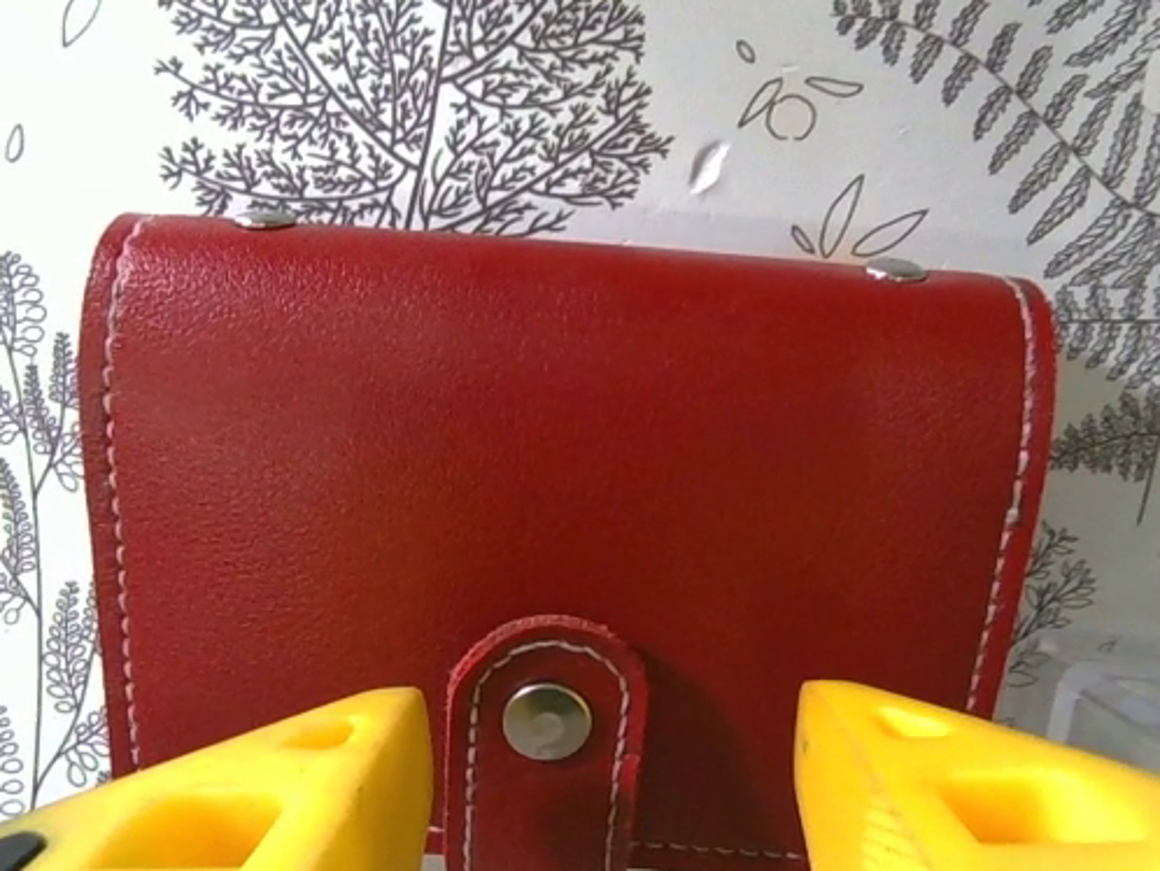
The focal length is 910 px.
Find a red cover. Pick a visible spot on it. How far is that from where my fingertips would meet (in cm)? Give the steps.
Where the fingertips would meet: pixel (614, 727), depth: about 9.3 cm
Red cover: pixel (667, 485), depth: about 9.7 cm
Forward = object depth - fingertip depth = 9.7 - 9.3 = 0.4 cm
Right of the fingertips: about 0.6 cm
Down from the fingertips: about -2.4 cm
Total distance = sqrt(forward^2 + right^2 + down^2) = sqrt(0.4^2 + 0.6^2 + (-2.4)^2) = 2.5 cm
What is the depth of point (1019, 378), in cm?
9.7
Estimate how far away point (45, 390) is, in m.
0.118
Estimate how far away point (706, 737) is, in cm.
10.4
